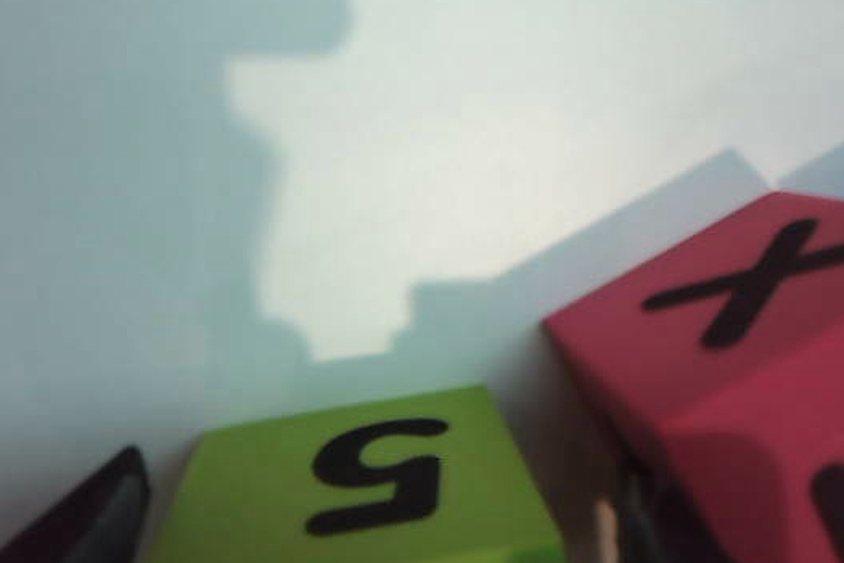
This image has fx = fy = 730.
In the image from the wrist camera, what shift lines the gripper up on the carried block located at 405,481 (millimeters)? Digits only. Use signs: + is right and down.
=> [3, 6]
